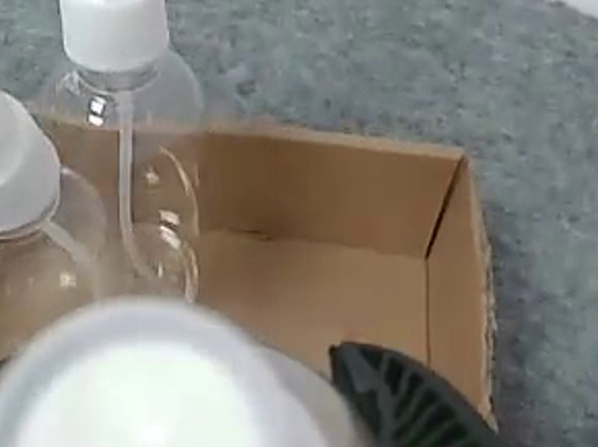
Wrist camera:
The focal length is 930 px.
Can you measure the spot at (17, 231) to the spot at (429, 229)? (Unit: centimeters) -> 14.6
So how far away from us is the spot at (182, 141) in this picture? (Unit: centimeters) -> 23.0
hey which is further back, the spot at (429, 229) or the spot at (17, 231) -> spot at (429, 229)
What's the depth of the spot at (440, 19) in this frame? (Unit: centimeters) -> 36.5
